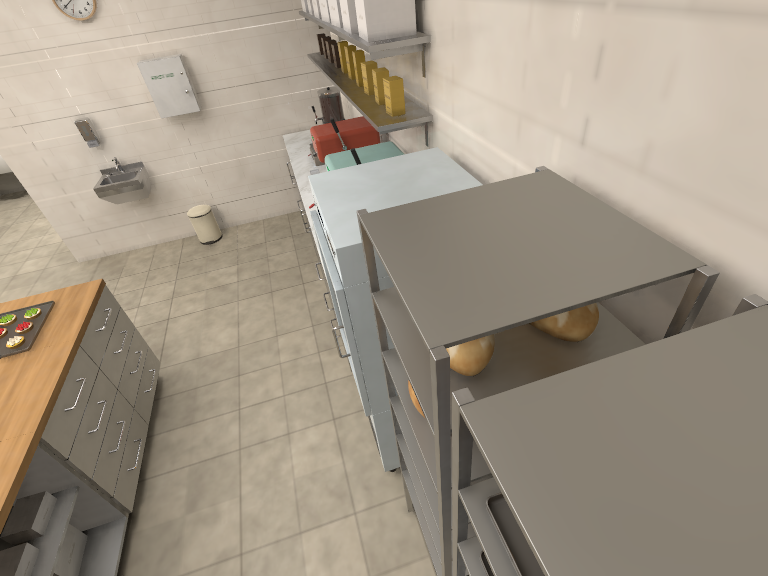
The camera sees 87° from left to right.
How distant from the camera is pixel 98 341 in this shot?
2261 millimetres

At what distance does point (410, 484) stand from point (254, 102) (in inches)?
149.69

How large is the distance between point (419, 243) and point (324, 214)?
679 mm

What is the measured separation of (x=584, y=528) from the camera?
41.8 centimetres

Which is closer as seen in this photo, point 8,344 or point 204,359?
point 8,344

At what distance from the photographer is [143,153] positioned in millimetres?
4009

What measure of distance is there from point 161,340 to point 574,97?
11.127ft

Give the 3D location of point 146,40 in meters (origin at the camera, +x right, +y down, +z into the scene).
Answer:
(-2.066, -2.153, 3.505)

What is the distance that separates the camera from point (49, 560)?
5.355ft

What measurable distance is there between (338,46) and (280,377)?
2367 millimetres

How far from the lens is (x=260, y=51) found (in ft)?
12.426

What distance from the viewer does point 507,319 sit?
0.660 meters

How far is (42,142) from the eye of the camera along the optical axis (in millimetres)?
3722

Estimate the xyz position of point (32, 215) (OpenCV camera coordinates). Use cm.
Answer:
(-489.0, -100.9, 560.7)

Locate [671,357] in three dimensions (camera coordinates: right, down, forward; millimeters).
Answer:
(406, 98, 568)

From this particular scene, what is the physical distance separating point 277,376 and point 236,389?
0.956ft

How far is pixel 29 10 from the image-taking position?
319.3 centimetres

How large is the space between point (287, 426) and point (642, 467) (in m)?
2.391

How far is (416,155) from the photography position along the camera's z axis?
178.0cm

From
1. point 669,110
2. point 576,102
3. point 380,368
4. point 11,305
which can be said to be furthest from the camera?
point 11,305

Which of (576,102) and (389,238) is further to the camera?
(576,102)

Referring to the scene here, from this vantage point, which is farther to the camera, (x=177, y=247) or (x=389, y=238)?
(x=177, y=247)

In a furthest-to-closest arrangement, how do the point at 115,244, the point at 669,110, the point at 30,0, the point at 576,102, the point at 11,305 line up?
the point at 115,244
the point at 30,0
the point at 11,305
the point at 576,102
the point at 669,110
